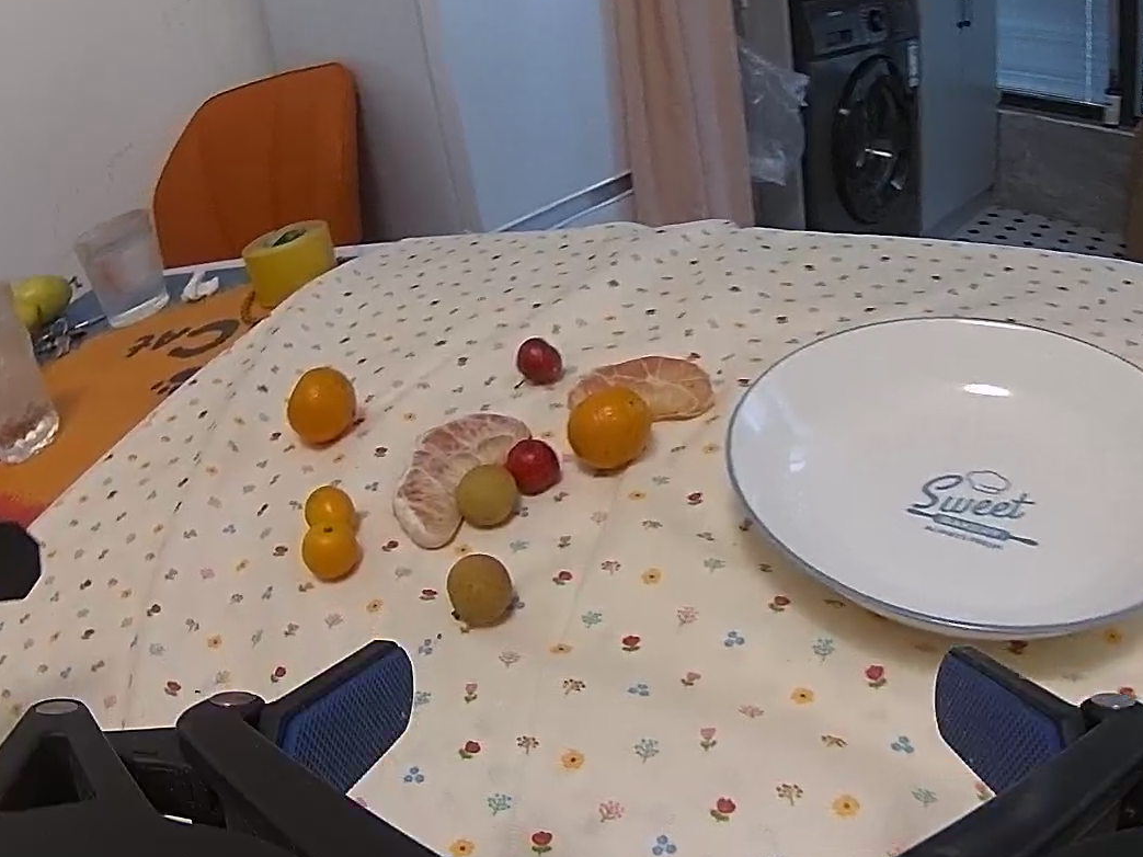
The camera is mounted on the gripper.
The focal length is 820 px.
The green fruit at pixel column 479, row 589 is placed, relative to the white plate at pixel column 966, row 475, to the left in this shot.
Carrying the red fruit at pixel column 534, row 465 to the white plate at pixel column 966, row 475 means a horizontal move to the right in the frame.
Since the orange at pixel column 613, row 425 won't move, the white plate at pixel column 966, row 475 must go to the left in the image to meet it.
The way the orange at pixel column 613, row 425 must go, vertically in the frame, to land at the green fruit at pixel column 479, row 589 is down.
